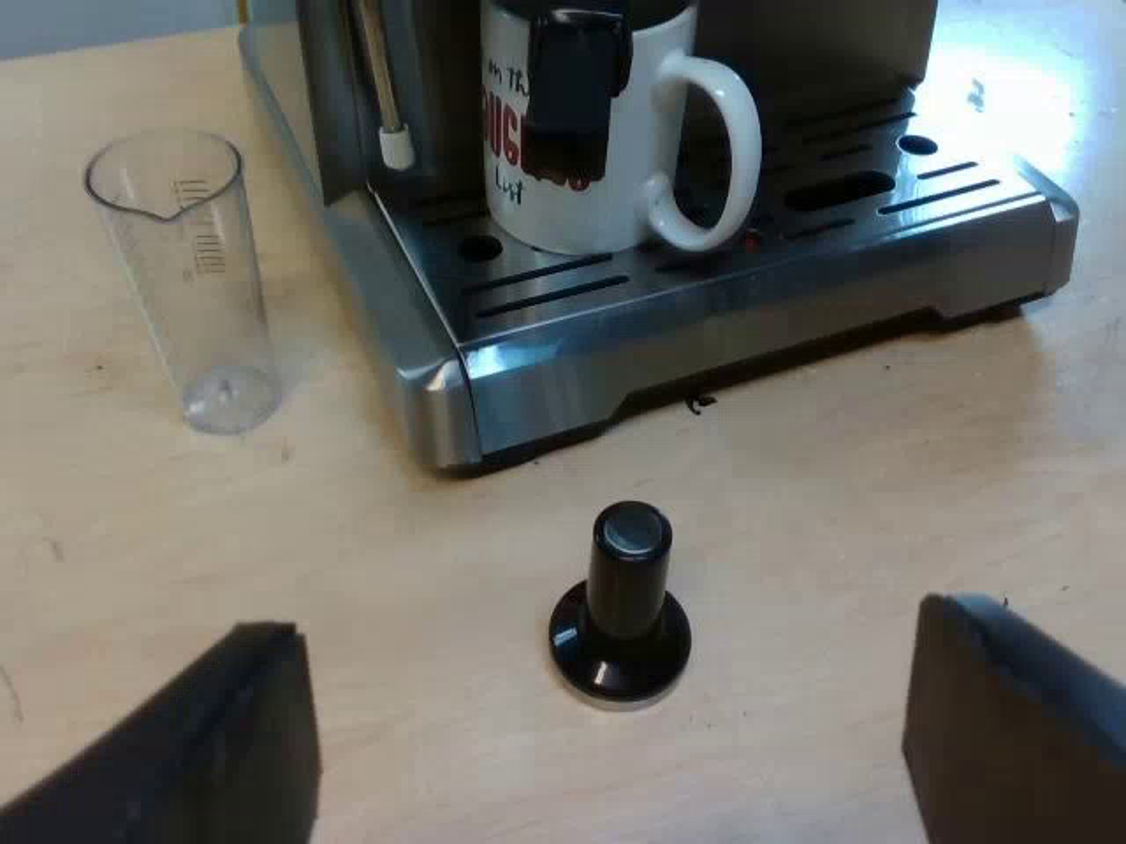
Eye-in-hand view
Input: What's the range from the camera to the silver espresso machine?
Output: Roughly 40 centimeters
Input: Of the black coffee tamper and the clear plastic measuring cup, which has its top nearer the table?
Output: The black coffee tamper
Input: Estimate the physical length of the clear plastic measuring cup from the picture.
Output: Roughly 12 centimeters
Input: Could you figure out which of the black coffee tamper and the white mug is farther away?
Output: The white mug
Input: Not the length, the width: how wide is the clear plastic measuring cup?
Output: Roughly 4 centimeters
